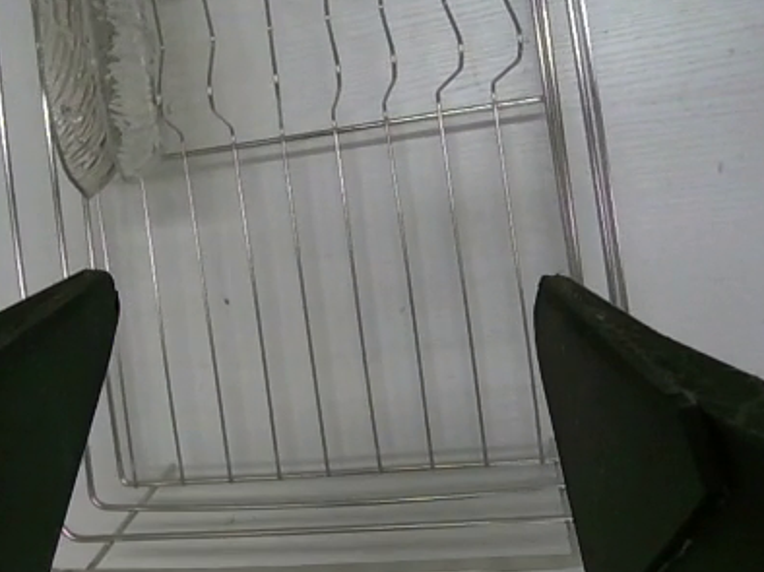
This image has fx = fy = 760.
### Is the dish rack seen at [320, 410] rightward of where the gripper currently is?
Nope.

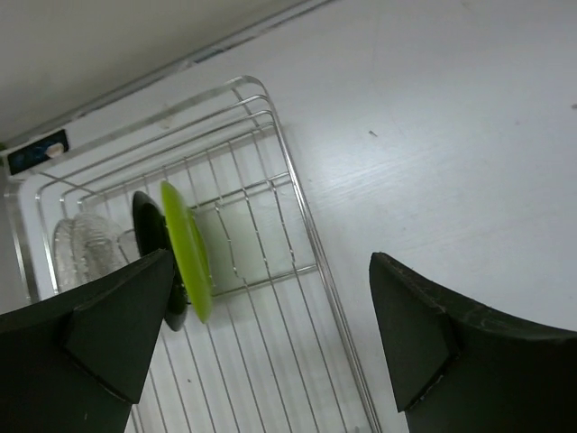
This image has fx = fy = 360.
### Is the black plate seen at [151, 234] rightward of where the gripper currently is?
Nope.

